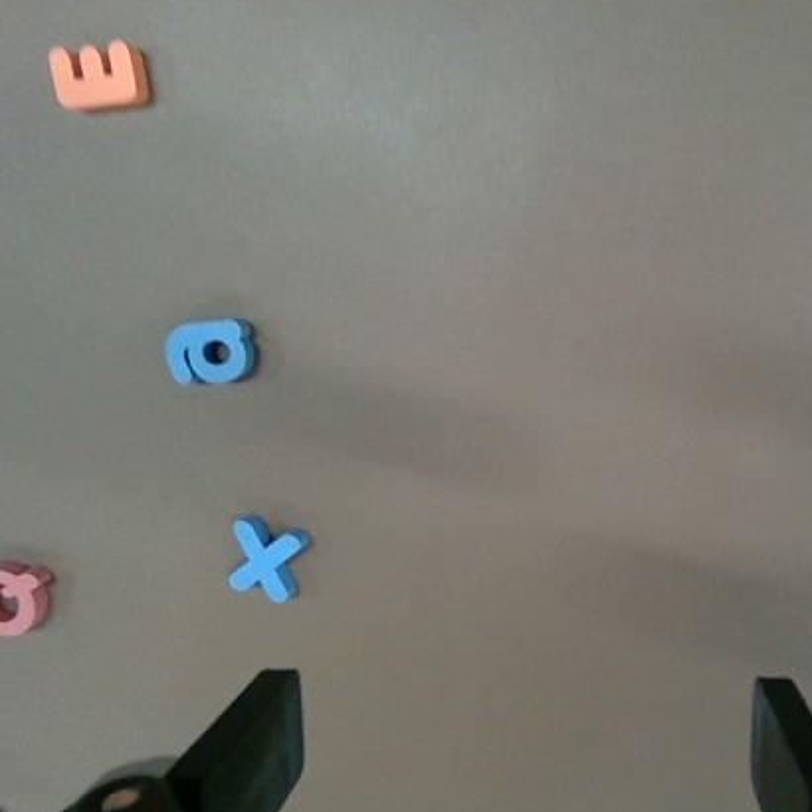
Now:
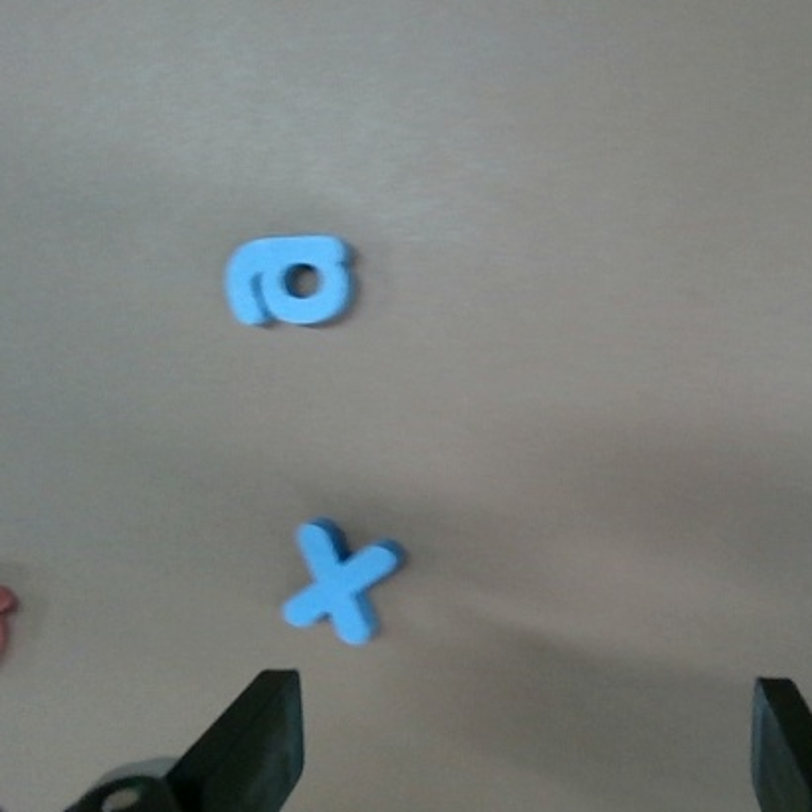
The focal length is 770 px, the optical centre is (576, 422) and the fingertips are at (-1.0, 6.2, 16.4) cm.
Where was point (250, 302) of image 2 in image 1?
[183, 369]
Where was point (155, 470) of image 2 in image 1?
[133, 486]
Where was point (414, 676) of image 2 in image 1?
[326, 622]
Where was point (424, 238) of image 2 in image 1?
[307, 313]
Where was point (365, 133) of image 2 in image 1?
[254, 241]
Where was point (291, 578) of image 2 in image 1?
[232, 557]
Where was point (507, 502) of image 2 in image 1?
[380, 499]
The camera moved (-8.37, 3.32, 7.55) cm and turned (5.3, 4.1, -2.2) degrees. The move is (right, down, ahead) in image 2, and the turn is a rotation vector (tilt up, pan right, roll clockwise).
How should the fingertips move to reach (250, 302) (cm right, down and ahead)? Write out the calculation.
In image 1: (183, 369)
Lens distortion: small
With the camera's turn undone = (183, 369) rotated by (-5.3, -4.1, 2.2) degrees = (113, 423)
Shift in x = 113 - 250 = -137 px
Pixels from centre = 113 - 576 = -463 px
Depth = (focal length × move right - pixels from centre × move ahead) / shift = (770 × (-8.37) - (-463) × 7.55) / (-137) = (-6444.9 - (-3495.65)) / (-137) = -2949.25 / (-137) = 21.5 cm
Right of the camera = (x - centre x) × depth / focal length = (250 - 576) × 21.5 / 770 = -9.1 cm
Down from the camera = (y - centre y) × depth / focal length = (302 - 422) × 21.5 / 770 = -3.4 cm
From the fingertips = (right, down, depth) - fingertips = (-9.1, -3.4, 21.5) - (-1.0, 6.2, 16.4) = (-8.1, -9.6, 5.1) cm
Would the fingertips close on that exact spot? no
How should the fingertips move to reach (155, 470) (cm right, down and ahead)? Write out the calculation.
In image 1: (133, 486)
Lens distortion: small
With the camera's turn undone = (133, 486) rotated by (-5.3, -4.1, 2.2) degrees = (47, 544)
Shift in x = 47 - 155 = -108 px
Pixels from centre = 47 - 576 = -529 px
Depth = (focal length × move right - pixels from centre × move ahead) / shift = (770 × (-8.37) - (-529) × 7.55) / (-108) = (-6444.9 - (-3993.95)) / (-108) = -2450.95 / (-108) = 22.7 cm
Right of the camera = (x - centre x) × depth / focal length = (155 - 576) × 22.7 / 770 = -12.4 cm
Down from the camera = (y - centre y) × depth / focal length = (470 - 422) × 22.7 / 770 = 1.4 cm
From the fingertips = (right, down, depth) - fingertips = (-12.4, 1.4, 22.7) - (-1.0, 6.2, 16.4) = (-11.4, -4.8, 6.3) cm
Would the fingertips close on that exact spot? no
